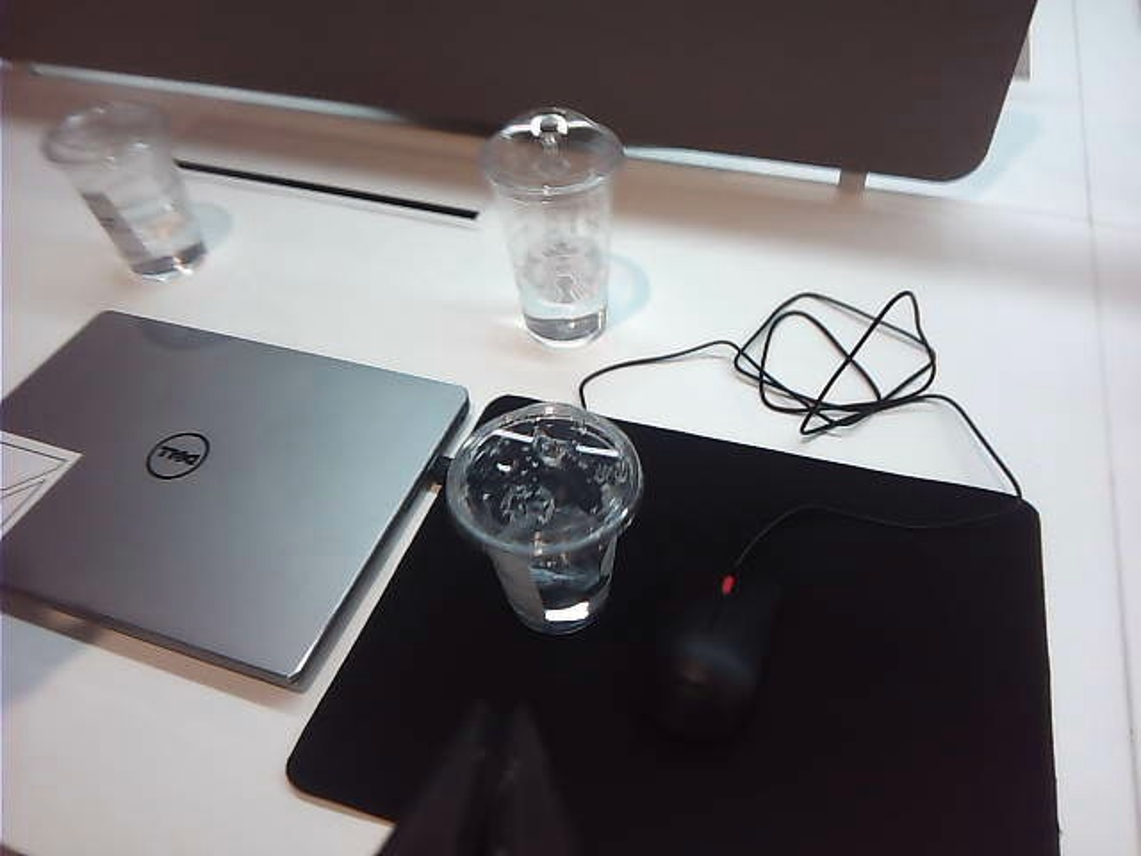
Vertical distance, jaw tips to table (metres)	0.319
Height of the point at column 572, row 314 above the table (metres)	0.032
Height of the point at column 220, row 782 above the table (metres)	0.000
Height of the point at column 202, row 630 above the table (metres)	0.019
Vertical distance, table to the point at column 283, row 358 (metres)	0.019
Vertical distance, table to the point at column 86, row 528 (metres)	0.019
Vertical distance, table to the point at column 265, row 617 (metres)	0.019
